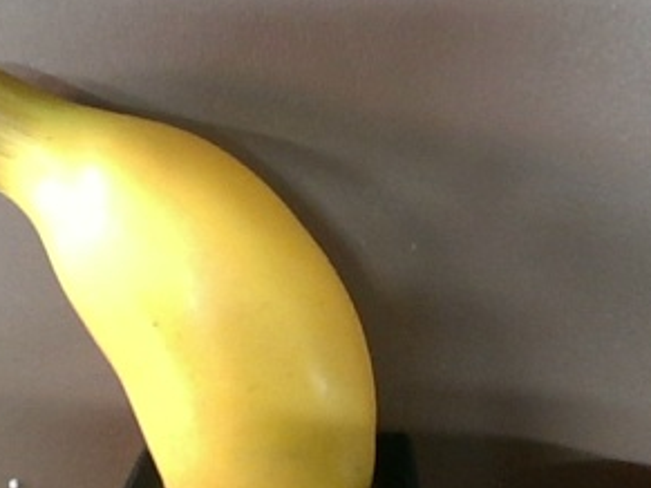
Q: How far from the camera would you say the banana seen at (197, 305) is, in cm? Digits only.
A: 12.9
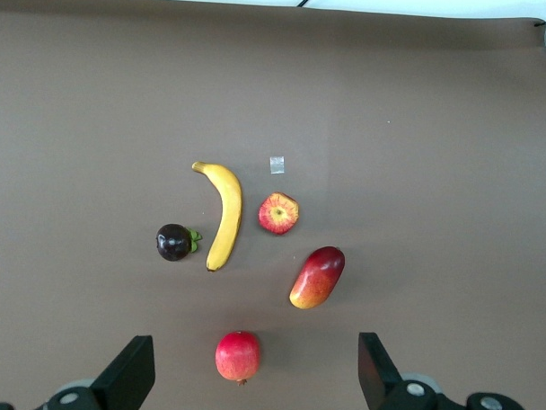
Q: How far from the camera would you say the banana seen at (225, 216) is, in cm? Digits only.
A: 59.6
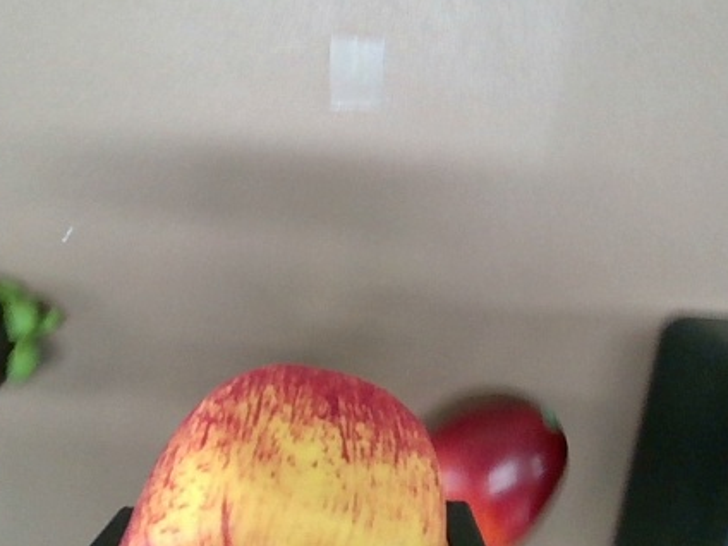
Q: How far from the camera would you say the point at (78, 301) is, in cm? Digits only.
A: 32.0
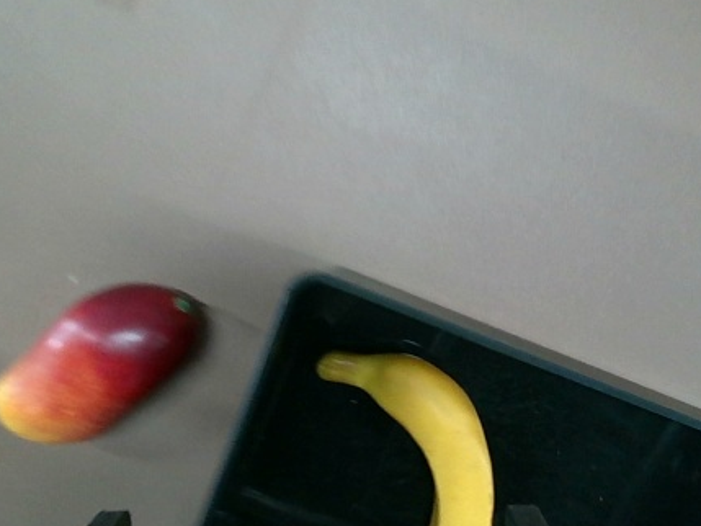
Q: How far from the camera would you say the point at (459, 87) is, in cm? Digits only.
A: 35.3
